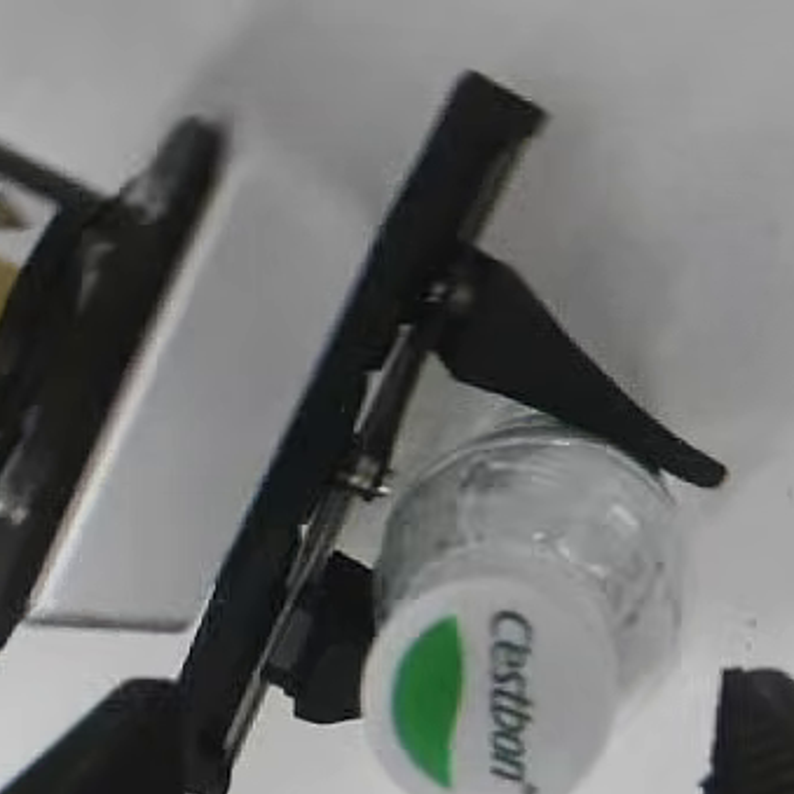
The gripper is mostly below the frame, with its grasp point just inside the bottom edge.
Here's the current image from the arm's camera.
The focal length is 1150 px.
how far in front of the tool tip is the bottle at [575, 528], along the approach
(in cm)

The approach-axis offset between the TCP and the bottle at [575, 528] is 7.6cm.

Determine how far the end effector tips are from the cap at [486, 699]. (in cm)

The gap between the jaw tips and the cap at [486, 699] is about 1.9cm.

Side offset from my fingertips to the bottle at [575, 528], in cm?

Relative to the jaws, the side-to-side position of the bottle at [575, 528] is 2.2cm to the right.

